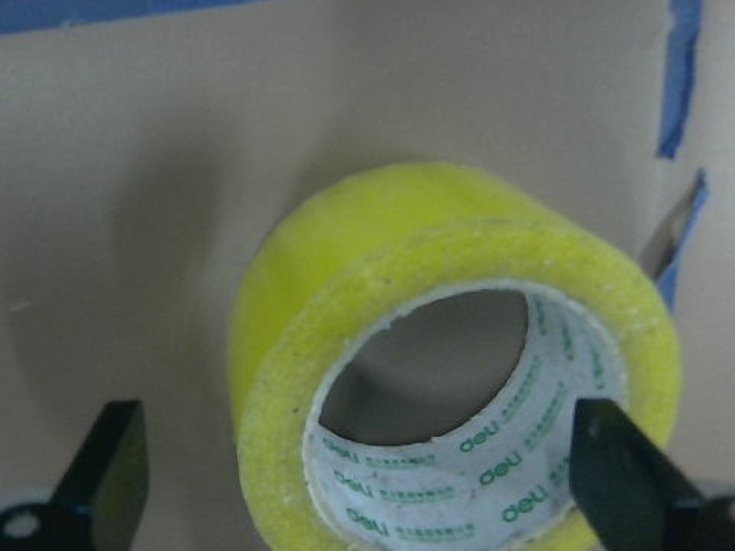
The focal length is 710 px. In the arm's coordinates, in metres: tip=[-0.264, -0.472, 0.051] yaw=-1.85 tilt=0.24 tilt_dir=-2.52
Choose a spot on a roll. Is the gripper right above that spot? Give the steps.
Roll: at (448, 521)
Spot straight below the gripper: (316, 319)
Offset right in the image ≈ 0.032 m
Offset up in the image ≈ -0.052 m
Image right, in the arm's axes = (cos(yaw), sin(yaw)) = (cos(-1.85), sin(-1.85)) = (-0.276, -0.961)
Image up, in the arm's axes = (-sin(yaw), cos(yaw)) = (0.961, -0.276)
Move = offset right × image right + offset up × image up = 0.032 × (-0.276, -0.961) + (-0.052) × (0.961, -0.276) = (-0.059, -0.016) m
Target = tip + move = (-0.264, -0.472) + (-0.059, -0.016) = (-0.323, -0.488) m
Distance to move = √((-0.059)² + (-0.016)²) = 0.061 m
Lined up (within 0.02 m)? 0.061 ≥ 0.02, so no
